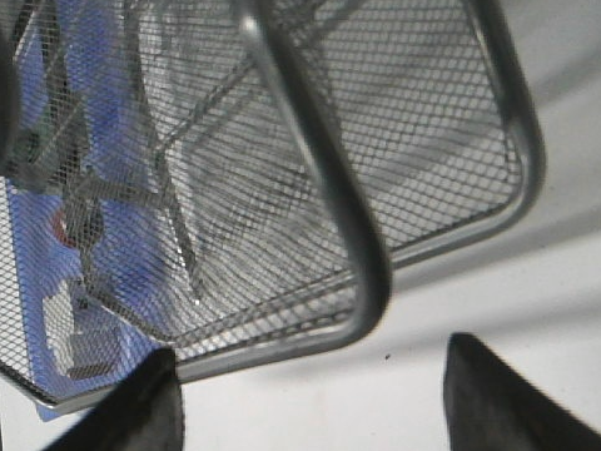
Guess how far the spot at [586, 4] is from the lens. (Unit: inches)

I'd say 7 in.

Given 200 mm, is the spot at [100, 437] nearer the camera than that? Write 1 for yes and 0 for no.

1

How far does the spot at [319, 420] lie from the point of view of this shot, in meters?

The camera is 0.29 m from the spot at [319, 420].

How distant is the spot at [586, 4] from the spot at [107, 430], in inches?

Roughly 7 in in a straight line.

